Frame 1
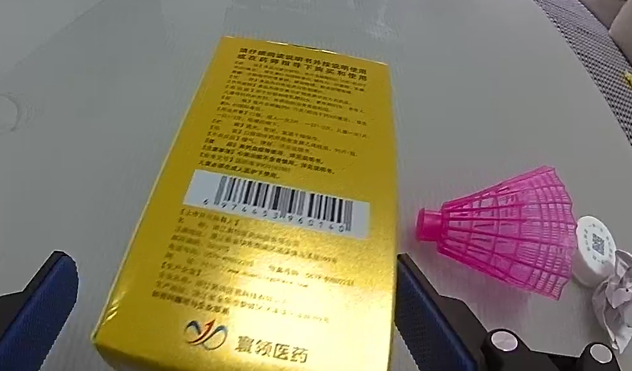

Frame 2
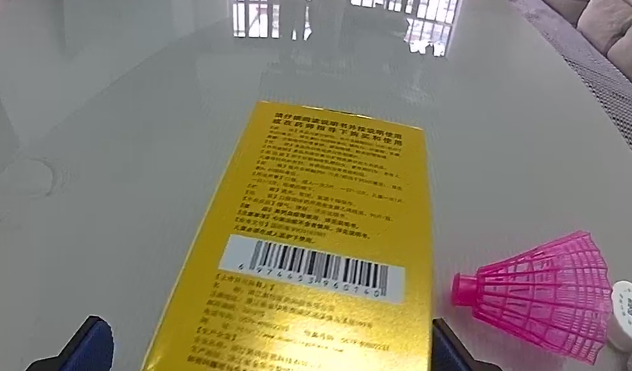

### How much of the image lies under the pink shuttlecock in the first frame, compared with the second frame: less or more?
more

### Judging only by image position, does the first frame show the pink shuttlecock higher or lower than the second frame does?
higher

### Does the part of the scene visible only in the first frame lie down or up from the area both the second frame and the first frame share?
down

